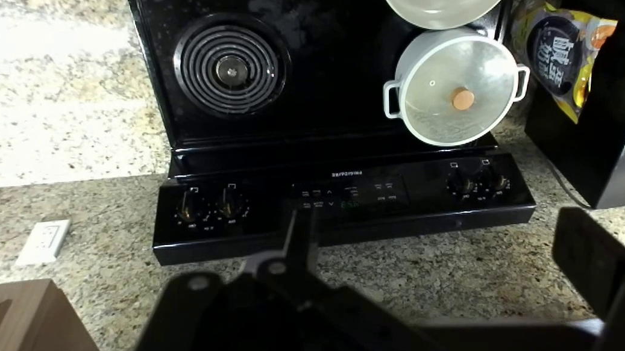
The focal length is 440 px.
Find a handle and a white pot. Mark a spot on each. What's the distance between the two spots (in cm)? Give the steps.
Handle: at (523, 69), depth ≈ 89.3 cm
White pot: at (453, 61), depth ≈ 86.0 cm
Offset in the image plane ≈ 14.8 cm
Depth offset = 89.3 - 86.0 = 3.3 cm
Straight-line distance = √(offset in the image plane² + depth offset²) = √(14.8² + 3.3²) = 15.2 cm
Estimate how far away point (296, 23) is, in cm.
84.2
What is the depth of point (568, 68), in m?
0.84
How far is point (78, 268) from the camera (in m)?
0.84
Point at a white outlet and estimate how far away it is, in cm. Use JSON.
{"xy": [49, 232], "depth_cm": 90.0}
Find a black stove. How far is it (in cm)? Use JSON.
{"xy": [273, 40], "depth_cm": 85.3}
